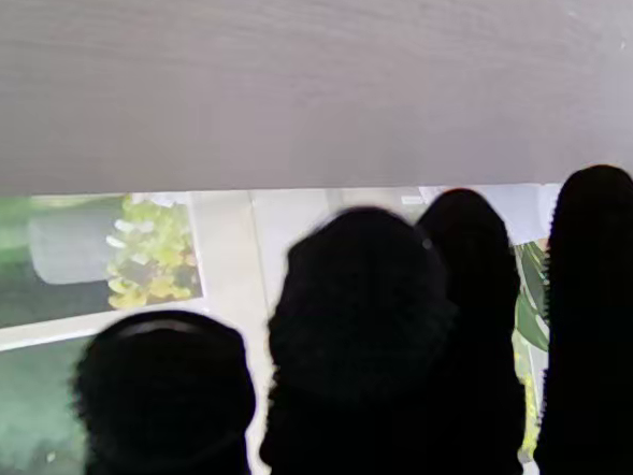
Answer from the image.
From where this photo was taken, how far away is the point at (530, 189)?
633mm
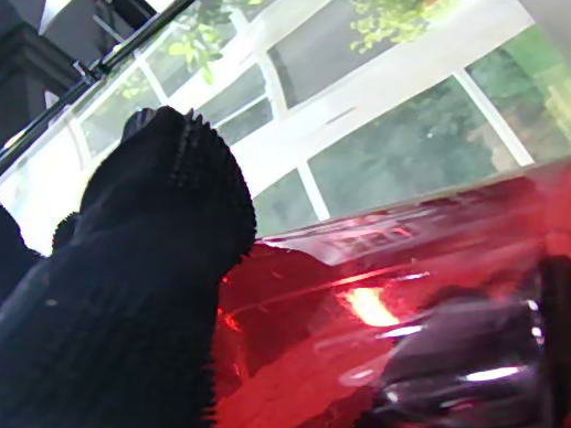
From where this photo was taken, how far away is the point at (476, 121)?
629mm
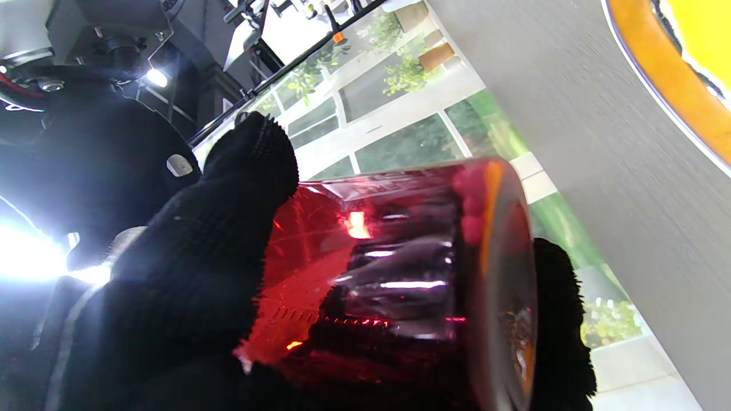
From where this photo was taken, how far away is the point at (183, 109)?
3421mm
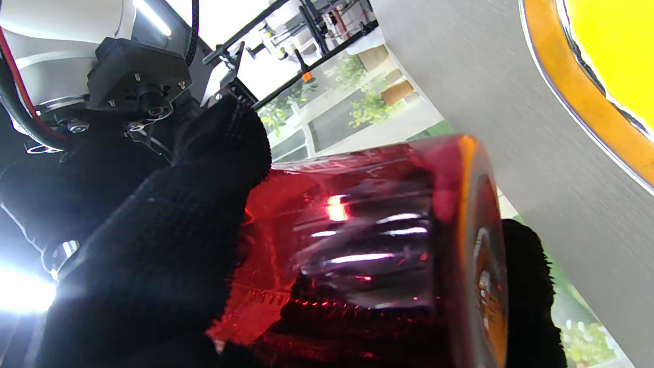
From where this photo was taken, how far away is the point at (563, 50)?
195mm
